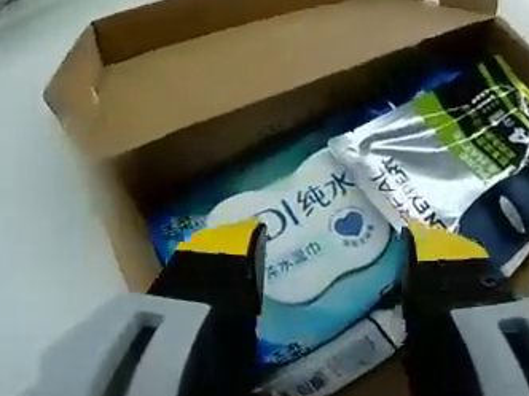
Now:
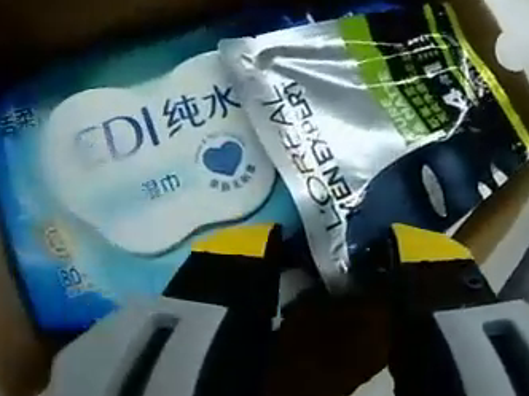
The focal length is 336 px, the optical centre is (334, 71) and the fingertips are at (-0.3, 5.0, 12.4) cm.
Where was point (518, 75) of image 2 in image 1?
out of view
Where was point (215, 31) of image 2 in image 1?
[322, 131]
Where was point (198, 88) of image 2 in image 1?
[320, 178]
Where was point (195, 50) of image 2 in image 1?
[310, 150]
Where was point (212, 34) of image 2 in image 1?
[320, 134]
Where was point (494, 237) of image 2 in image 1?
out of view
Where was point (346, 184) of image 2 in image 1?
[442, 223]
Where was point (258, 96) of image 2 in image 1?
[366, 174]
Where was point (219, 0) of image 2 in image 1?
[318, 107]
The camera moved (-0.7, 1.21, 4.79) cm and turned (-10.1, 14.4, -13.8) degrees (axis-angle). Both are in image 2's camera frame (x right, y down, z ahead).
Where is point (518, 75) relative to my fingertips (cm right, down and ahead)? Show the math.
Match in image 1: out of view, so can't triangulate
Estimated depth ≈ 20.1 cm
Right of the camera ≈ 12.4 cm
Down from the camera ≈ 0.3 cm
Offset = (right, down, depth) - fingertips = (12.4, 0.3, 20.1) - (-0.3, 5.0, 12.4) = (12.7, -4.7, 7.7) cm
Between the fingers? no
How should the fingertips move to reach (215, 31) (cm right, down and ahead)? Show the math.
Match in image 1: (322, 131)
Lens distortion: too large to triangulate
Estimated depth ≈ 14.8 cm
Right of the camera ≈ -5.5 cm
Down from the camera ≈ -1.9 cm
Offset = (right, down, depth) - fingertips = (-5.5, -1.9, 14.8) - (-0.3, 5.0, 12.4) = (-5.2, -6.9, 2.4) cm
Between the fingers? no
